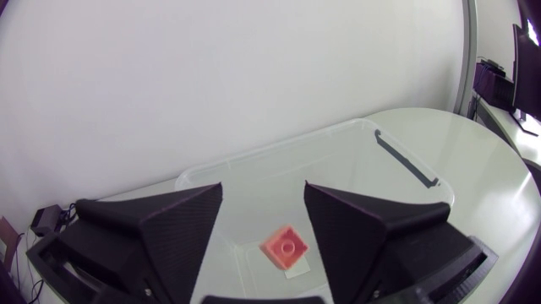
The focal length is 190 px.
Operator: Which sits in front relative to the camera, the spot at x=217, y=174 or the spot at x=261, y=60?
Robot: The spot at x=217, y=174.
Operator: Which sits in front relative to the camera, the spot at x=330, y=14 or the spot at x=220, y=257?
Robot: The spot at x=220, y=257.
Operator: Which sits in front relative to the camera, the spot at x=214, y=287 or the spot at x=122, y=50?
Robot: The spot at x=214, y=287.
Operator: What distance separates the spot at x=247, y=96 from the camera? Roughly is fine.
Robot: 463 millimetres.
